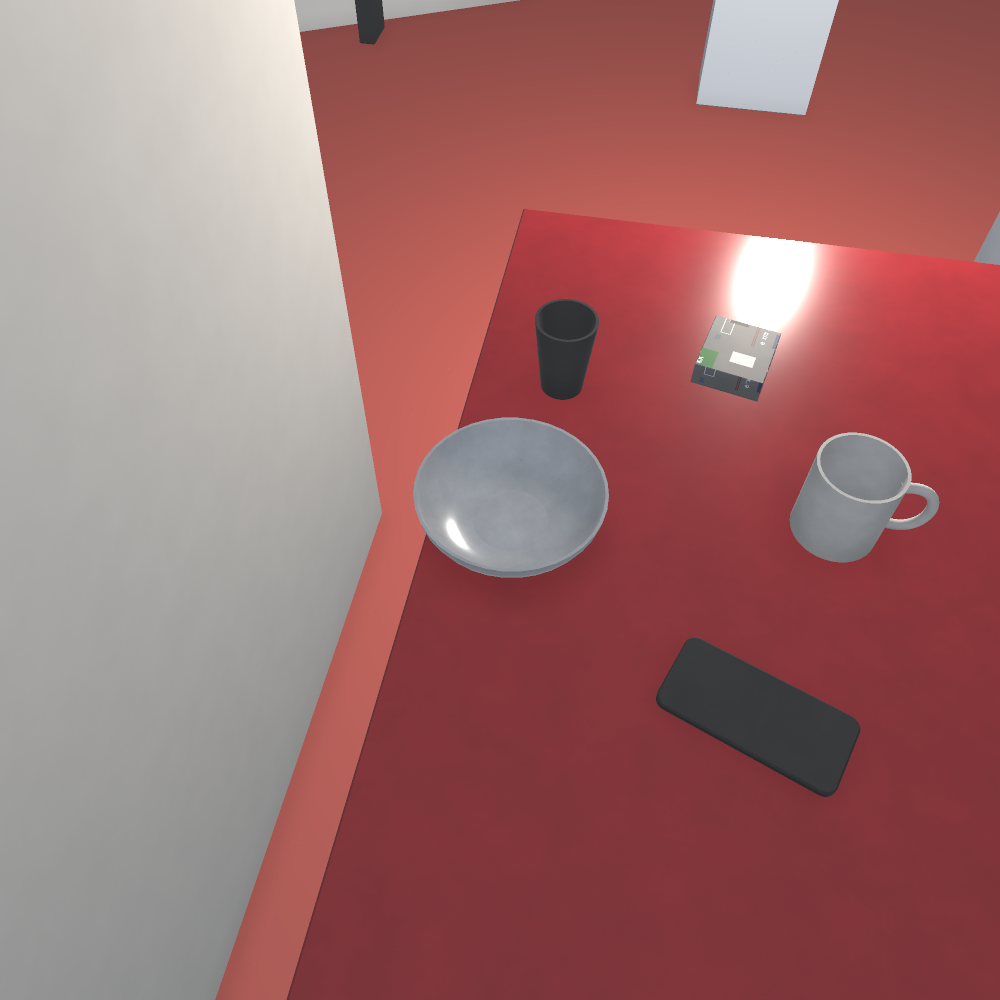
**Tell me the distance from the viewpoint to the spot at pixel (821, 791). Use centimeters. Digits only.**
69.4

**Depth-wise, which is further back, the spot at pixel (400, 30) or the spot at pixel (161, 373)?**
spot at pixel (400, 30)

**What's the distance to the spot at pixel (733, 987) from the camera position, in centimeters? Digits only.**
61.8

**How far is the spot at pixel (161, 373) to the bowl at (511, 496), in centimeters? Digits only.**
36.3

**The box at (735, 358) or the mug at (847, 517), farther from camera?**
box

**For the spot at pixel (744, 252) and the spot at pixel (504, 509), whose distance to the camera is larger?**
spot at pixel (744, 252)

